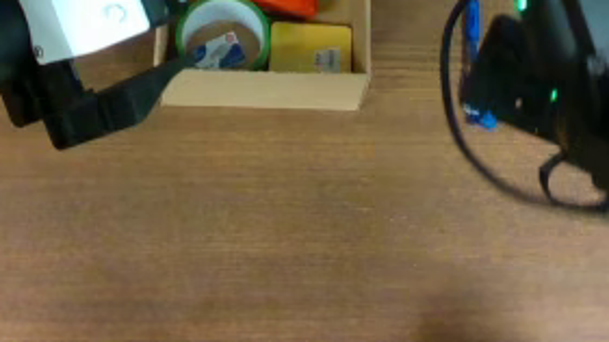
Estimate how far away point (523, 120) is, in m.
0.63
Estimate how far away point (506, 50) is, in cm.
65.0
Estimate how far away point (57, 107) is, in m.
0.48
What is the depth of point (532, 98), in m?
0.63
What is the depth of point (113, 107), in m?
0.49
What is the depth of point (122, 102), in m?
0.49
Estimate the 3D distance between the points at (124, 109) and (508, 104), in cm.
27.0
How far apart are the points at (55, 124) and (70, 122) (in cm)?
1.5
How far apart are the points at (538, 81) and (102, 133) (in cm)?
29.1
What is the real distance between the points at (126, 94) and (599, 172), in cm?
23.2
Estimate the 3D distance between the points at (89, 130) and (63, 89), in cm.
4.0
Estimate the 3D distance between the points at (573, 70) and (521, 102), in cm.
11.1
